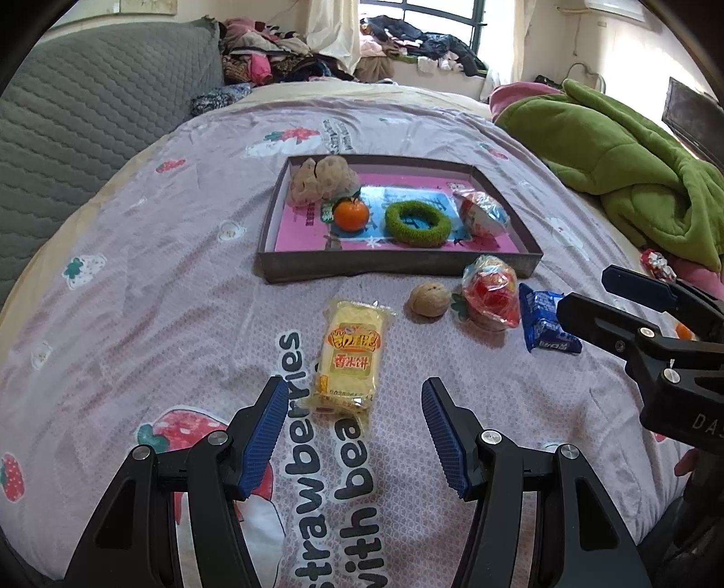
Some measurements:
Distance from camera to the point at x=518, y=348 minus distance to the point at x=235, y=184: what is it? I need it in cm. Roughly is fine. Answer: That's about -15 centimetres.
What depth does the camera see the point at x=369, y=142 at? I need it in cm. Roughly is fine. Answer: That's 48 centimetres.
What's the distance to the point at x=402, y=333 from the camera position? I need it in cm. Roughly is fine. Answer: The point at x=402, y=333 sits about 22 centimetres away.
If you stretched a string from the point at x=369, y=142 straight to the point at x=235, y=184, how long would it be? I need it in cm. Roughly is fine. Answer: Just about 27 centimetres.
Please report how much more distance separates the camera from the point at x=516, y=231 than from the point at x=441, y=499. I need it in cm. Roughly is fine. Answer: Approximately 17 centimetres.
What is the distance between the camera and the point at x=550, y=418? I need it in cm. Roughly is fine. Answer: Approximately 17 centimetres.
